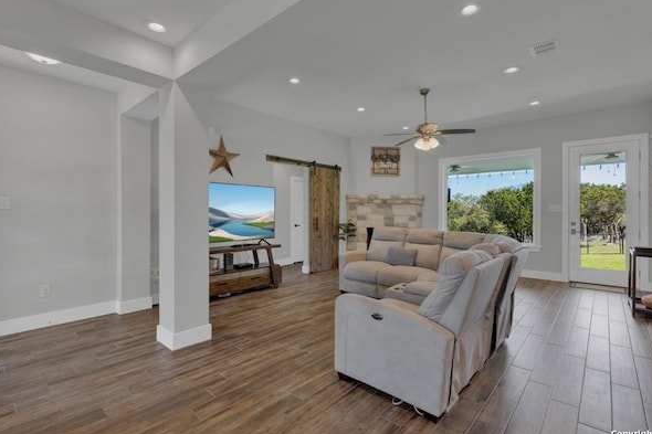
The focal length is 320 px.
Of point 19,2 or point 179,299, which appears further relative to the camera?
point 179,299

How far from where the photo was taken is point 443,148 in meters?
6.62

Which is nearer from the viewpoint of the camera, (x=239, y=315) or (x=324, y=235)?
(x=239, y=315)

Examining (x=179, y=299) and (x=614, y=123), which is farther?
(x=614, y=123)

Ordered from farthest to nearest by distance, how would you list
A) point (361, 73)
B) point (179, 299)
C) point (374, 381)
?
point (361, 73) → point (179, 299) → point (374, 381)

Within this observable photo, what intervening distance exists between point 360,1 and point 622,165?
5399 mm

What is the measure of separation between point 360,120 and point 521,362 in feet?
14.6

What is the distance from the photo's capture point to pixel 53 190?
11.5 feet

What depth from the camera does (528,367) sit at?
2.51 m

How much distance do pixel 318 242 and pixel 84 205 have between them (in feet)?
12.3

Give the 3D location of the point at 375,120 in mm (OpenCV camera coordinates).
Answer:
(900, -1756, 5744)

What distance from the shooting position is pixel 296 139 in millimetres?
5920

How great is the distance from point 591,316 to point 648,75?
296cm

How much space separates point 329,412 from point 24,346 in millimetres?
2958

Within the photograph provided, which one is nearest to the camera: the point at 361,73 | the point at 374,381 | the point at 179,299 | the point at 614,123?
the point at 374,381

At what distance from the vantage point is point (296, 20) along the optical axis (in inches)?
79.3

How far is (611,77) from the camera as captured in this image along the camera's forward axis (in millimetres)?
3789

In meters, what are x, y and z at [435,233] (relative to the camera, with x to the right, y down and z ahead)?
(1.56, 0.23, 4.47)

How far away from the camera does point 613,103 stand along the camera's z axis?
4682mm

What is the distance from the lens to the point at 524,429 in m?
1.81

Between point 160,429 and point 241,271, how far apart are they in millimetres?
2897

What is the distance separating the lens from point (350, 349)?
2233 millimetres

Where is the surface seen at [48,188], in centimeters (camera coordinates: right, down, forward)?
(-301, -31, 347)
